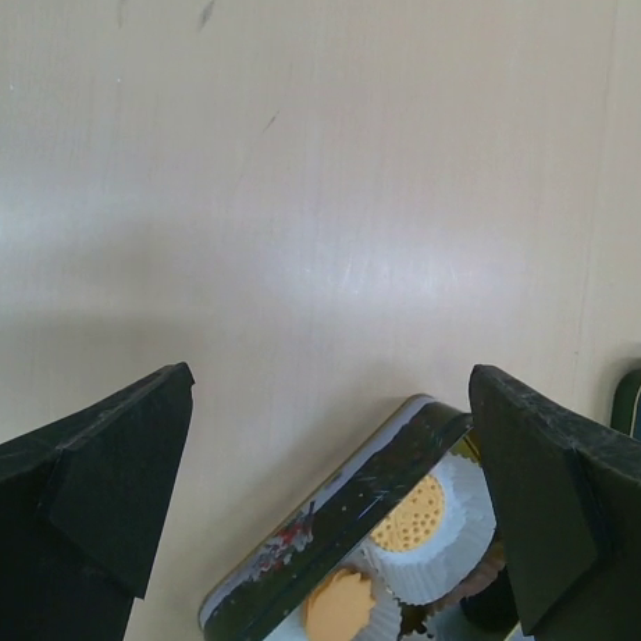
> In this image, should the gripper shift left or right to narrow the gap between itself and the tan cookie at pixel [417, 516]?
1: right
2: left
1
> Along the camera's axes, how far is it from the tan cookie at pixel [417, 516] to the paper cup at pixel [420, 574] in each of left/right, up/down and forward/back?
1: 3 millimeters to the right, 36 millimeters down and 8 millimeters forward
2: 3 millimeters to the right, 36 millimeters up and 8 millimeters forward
1
